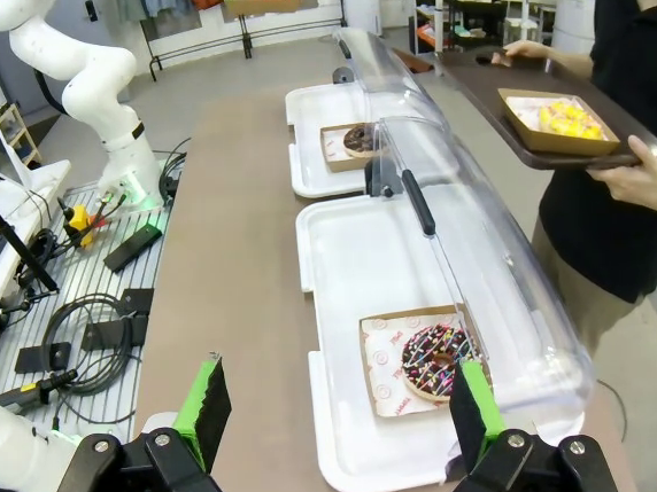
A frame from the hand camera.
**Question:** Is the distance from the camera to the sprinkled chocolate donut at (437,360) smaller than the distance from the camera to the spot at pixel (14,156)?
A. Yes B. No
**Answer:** A. Yes

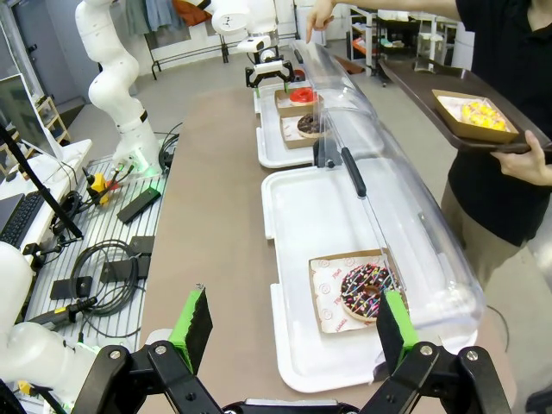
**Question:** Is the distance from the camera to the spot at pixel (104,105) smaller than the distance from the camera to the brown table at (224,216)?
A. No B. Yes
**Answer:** A. No

